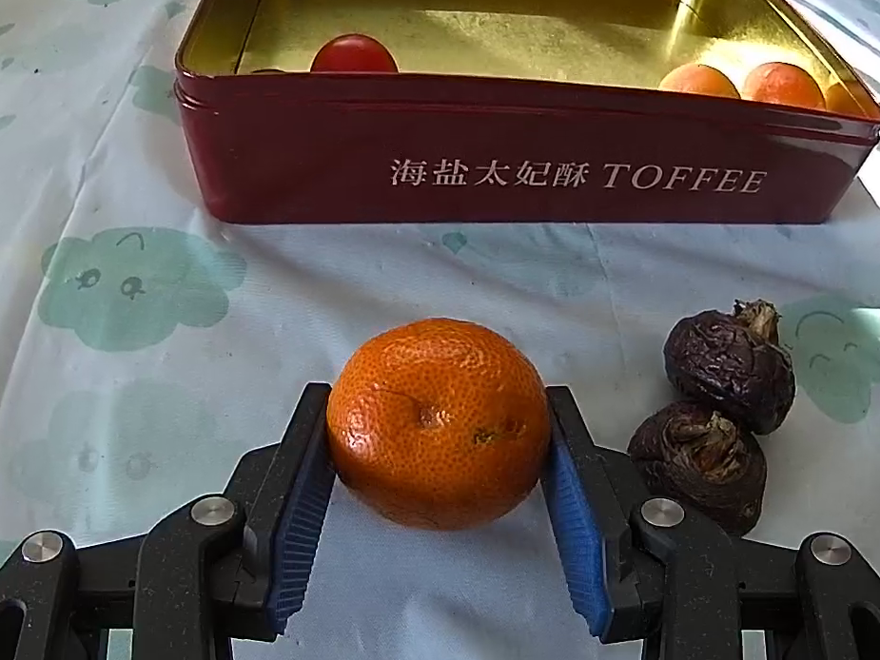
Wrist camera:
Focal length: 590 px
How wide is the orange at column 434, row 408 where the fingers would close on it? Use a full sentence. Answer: The breadth of the orange at column 434, row 408 is about 3.9 cm.
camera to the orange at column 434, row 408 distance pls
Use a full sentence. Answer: The orange at column 434, row 408 sits 9.5 cm from the camera.
